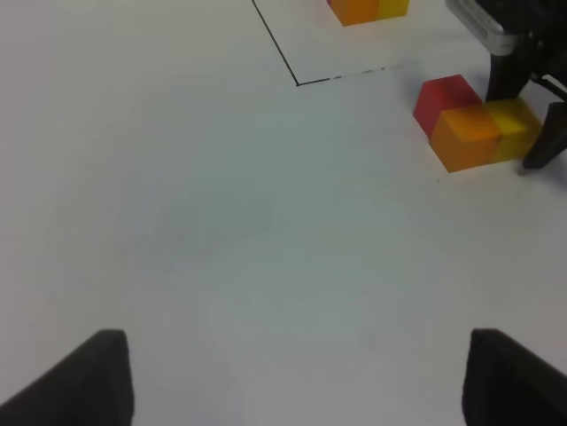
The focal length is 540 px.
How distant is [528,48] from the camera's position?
0.389 m

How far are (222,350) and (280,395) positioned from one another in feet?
0.163

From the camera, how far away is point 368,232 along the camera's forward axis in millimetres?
430

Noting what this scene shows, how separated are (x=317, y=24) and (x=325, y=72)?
8.3 cm

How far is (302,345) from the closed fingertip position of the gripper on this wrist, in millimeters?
253

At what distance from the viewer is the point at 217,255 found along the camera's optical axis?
412 millimetres

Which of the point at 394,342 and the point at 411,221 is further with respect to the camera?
the point at 411,221

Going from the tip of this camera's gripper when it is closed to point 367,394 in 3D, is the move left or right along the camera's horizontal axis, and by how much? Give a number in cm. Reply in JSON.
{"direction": "right", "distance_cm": 4.8}

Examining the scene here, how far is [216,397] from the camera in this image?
346mm

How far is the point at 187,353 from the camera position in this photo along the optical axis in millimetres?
364

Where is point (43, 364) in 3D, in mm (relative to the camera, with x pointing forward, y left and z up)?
(356, 160, -97)

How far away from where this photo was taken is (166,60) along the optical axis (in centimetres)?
55.2

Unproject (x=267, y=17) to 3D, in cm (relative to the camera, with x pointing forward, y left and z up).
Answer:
(60.4, 2.3, 22.2)

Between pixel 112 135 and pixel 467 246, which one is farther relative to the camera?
pixel 112 135

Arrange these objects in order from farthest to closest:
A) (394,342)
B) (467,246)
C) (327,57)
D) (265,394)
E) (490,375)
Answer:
(327,57)
(467,246)
(394,342)
(265,394)
(490,375)

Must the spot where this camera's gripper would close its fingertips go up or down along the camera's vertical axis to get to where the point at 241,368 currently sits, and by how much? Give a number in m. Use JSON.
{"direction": "down", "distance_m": 0.071}

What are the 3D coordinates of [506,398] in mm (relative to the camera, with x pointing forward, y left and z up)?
(104, -42, -35)

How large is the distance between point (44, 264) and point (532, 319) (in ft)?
1.170

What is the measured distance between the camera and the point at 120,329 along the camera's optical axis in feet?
1.219

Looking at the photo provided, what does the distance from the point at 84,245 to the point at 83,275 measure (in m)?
0.027

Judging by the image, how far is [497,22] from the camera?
1.234 feet

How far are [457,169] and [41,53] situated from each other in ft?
1.393

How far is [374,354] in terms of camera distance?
1.206ft

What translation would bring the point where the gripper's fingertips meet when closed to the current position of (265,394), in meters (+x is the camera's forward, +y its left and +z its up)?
(0.225, 0.018, -0.085)

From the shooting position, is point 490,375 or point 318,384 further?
point 318,384

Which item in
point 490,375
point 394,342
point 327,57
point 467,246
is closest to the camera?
point 490,375

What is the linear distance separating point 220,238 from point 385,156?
0.168 meters
